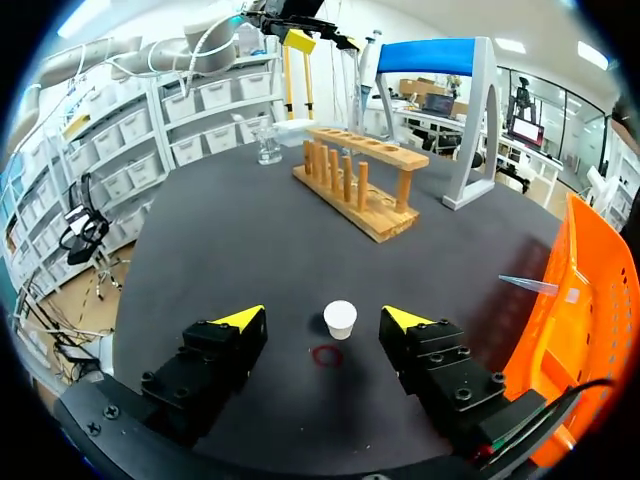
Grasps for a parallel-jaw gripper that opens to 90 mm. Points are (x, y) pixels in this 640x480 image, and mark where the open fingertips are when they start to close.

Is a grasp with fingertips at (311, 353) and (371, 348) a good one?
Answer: No

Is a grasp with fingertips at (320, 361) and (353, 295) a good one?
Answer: Yes

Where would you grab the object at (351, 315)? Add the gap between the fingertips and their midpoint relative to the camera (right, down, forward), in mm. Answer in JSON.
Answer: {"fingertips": [[312, 327], [369, 325]], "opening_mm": 41, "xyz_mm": [12, 68, 142]}

